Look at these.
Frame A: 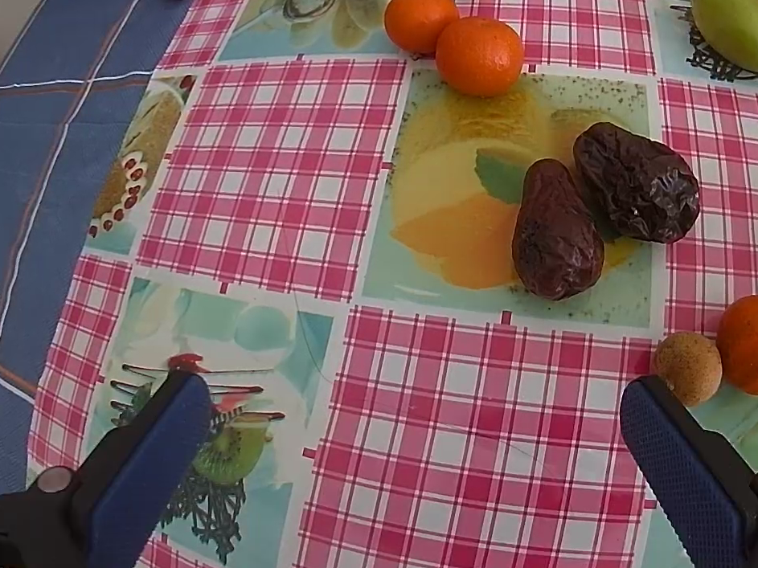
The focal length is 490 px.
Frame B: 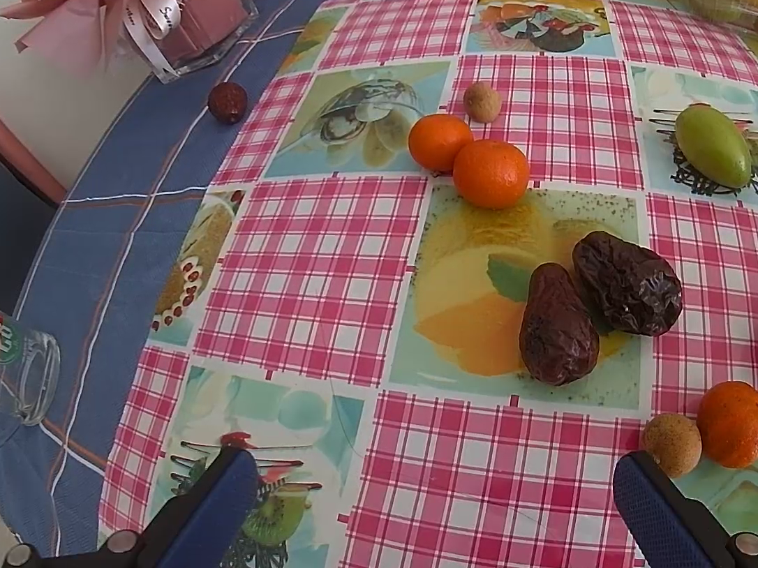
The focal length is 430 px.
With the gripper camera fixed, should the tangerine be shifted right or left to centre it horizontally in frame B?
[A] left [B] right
[A]
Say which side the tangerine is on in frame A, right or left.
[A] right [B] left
[A]
